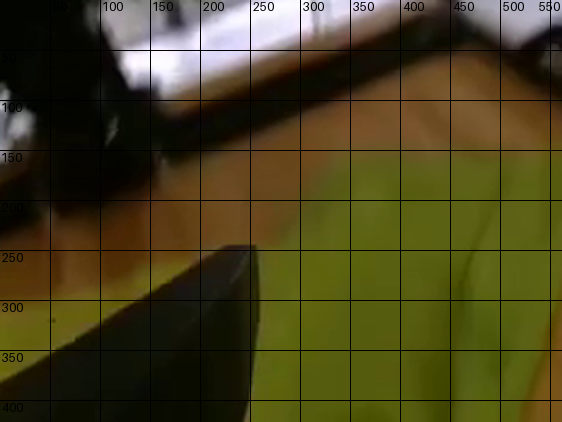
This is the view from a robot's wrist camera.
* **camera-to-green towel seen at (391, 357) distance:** 0.45 meters.
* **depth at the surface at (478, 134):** 0.62 meters.
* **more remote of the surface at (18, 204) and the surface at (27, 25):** The surface at (18, 204).
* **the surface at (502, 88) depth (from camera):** 0.67 meters.
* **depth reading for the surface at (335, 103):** 0.76 meters.
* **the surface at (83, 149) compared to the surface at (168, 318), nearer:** The surface at (168, 318).
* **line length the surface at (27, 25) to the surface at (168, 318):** 0.57 meters.
